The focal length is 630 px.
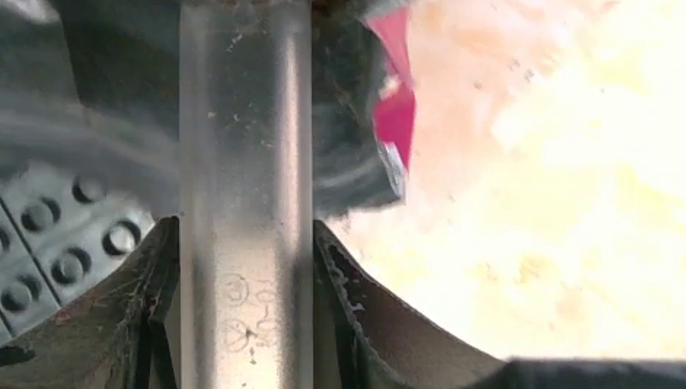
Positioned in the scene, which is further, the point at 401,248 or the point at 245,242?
the point at 401,248

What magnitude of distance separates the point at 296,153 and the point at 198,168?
0.057ft

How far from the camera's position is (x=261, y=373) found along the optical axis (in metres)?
0.110

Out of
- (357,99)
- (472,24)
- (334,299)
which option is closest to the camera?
(334,299)

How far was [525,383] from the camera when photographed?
3.8 cm

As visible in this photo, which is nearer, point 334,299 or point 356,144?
point 334,299

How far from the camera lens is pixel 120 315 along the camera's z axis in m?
0.088

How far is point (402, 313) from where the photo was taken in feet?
0.314

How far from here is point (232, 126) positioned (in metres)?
0.108

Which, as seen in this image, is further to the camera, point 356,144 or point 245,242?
point 356,144

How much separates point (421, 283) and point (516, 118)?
7.2 centimetres

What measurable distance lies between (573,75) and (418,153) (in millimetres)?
65

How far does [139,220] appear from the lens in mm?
231

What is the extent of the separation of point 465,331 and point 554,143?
79mm

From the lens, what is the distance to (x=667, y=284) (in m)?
0.258

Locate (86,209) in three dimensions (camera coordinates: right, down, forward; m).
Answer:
(-0.096, 0.006, 0.228)

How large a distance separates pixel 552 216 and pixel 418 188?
5.2 cm

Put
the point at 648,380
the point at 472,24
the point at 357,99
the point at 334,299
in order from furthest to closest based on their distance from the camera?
the point at 472,24 → the point at 357,99 → the point at 334,299 → the point at 648,380

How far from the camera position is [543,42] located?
24.3 cm

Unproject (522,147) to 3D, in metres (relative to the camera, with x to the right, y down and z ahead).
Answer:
(0.067, -0.018, 0.247)

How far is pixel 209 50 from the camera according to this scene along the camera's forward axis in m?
0.108

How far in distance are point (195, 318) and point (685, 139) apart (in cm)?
21.3

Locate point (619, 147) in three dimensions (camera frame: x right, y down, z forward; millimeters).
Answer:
(103, -18, 250)
